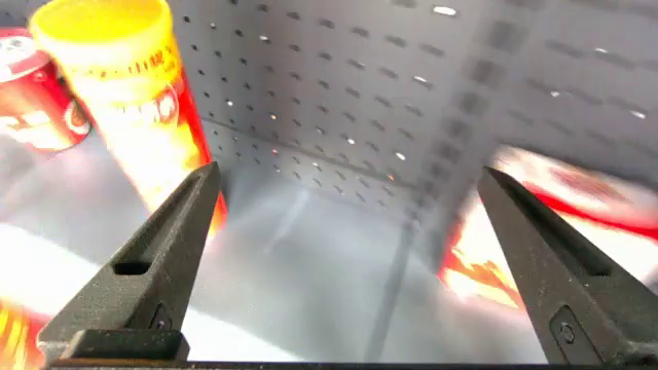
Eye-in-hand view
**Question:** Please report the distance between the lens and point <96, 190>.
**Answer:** 15.7 in

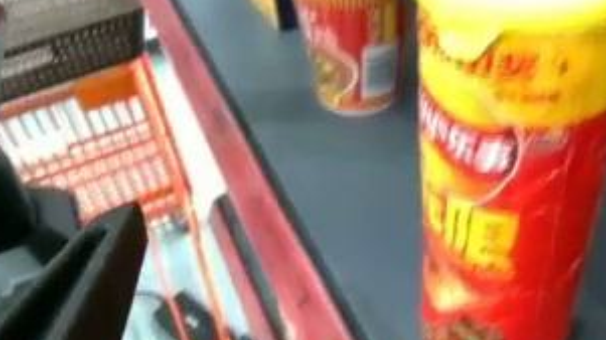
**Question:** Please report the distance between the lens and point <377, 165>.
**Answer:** 18.4 in

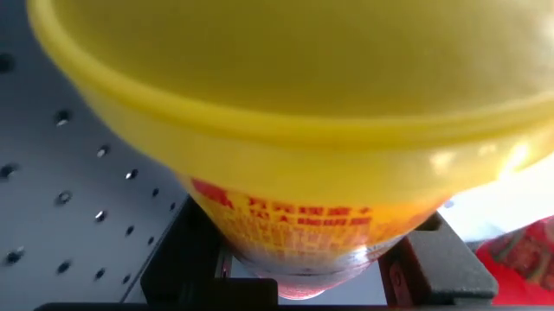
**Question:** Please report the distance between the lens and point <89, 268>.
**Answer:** 5.4 in

